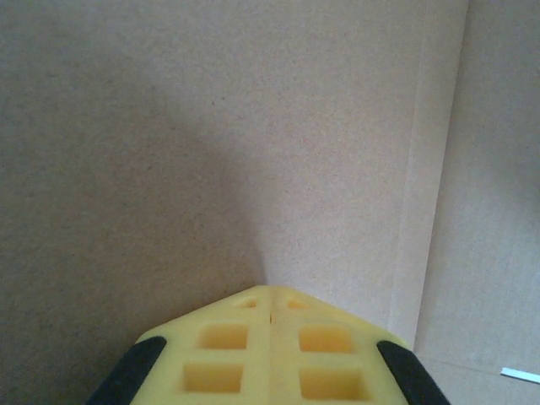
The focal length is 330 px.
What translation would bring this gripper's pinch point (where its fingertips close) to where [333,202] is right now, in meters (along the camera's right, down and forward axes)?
(0.021, -0.029, 0.018)

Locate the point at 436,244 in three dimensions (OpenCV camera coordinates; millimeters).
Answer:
(107, 27, 209)

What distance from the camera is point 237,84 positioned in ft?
0.243

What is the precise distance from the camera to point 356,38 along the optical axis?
0.101 metres

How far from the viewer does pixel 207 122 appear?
71 mm

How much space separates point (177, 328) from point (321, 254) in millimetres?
62

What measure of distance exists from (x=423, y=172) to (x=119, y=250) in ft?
0.485

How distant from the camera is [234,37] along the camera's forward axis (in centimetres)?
7.1

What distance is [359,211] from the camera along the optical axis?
5.01 inches

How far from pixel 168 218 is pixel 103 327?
2.5 cm

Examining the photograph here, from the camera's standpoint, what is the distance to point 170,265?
7.3 cm

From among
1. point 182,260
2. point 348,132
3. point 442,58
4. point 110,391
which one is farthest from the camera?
point 442,58

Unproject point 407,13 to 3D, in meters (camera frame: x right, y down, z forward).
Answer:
(0.050, -0.068, 0.118)

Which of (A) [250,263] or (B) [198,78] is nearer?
(B) [198,78]

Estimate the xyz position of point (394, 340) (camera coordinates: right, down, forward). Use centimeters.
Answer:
(2.5, 2.7, 6.4)

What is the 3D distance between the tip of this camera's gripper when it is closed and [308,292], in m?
0.024

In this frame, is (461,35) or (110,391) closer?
(110,391)

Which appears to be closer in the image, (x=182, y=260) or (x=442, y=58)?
(x=182, y=260)

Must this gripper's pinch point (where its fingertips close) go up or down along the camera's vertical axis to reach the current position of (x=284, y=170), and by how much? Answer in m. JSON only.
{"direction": "up", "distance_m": 0.038}

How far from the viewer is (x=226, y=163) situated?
0.077 meters

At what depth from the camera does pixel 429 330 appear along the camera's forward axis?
23.2cm

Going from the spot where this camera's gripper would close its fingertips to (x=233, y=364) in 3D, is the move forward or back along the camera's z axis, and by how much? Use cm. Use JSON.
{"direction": "back", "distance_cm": 3.8}

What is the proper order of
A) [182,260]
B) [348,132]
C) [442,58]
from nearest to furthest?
[182,260], [348,132], [442,58]

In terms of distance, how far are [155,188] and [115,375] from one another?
0.110 ft

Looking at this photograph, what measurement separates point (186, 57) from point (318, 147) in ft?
0.160

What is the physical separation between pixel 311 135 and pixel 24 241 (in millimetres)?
72

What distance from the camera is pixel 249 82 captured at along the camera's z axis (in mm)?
76
